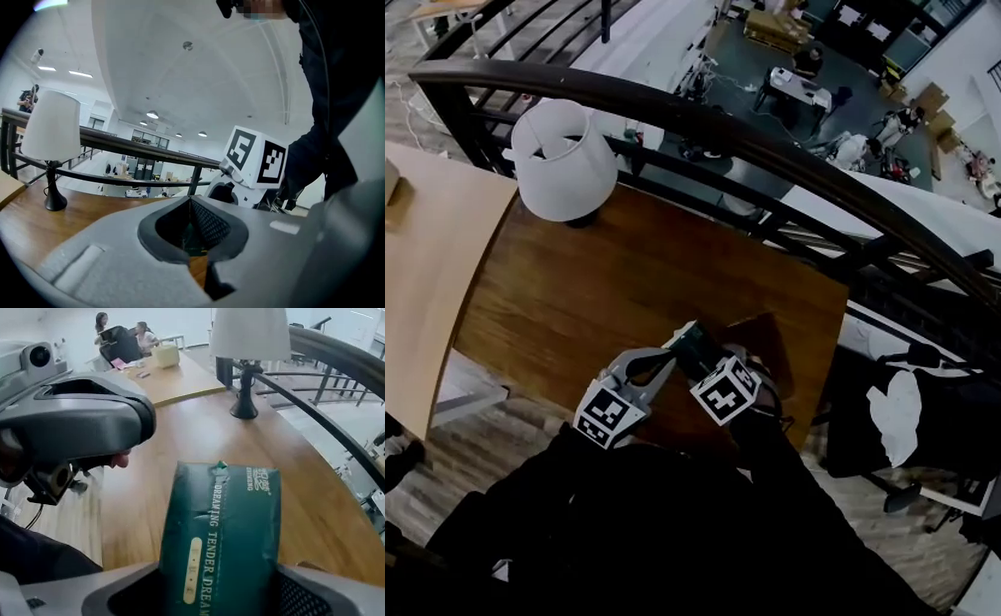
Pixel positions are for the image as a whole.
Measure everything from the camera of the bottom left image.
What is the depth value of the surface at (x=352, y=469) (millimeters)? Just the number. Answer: 3386
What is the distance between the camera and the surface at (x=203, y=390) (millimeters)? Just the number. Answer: 647
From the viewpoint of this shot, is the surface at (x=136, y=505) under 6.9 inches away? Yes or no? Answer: No
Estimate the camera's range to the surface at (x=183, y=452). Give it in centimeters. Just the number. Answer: 42.5
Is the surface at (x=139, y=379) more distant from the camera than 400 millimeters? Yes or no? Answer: Yes
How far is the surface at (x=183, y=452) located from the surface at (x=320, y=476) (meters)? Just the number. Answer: 0.374
